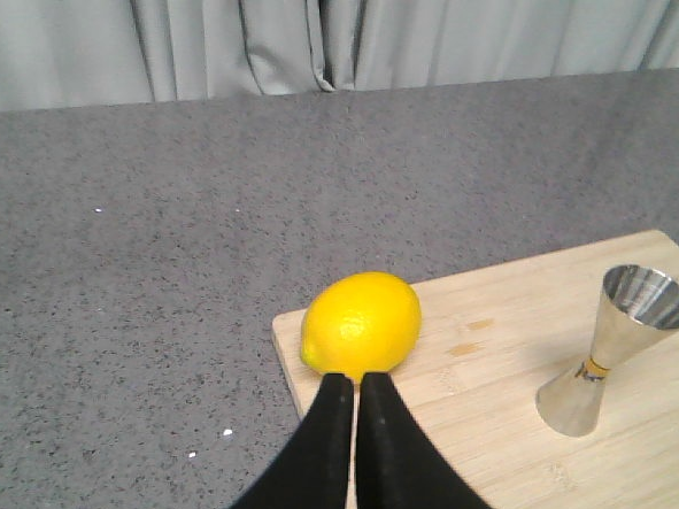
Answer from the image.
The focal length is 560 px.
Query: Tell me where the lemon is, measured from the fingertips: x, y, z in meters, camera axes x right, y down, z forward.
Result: (0.002, 0.010, 0.221)
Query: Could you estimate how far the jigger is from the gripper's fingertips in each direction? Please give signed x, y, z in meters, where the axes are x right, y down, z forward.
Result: (0.162, -0.002, 0.204)
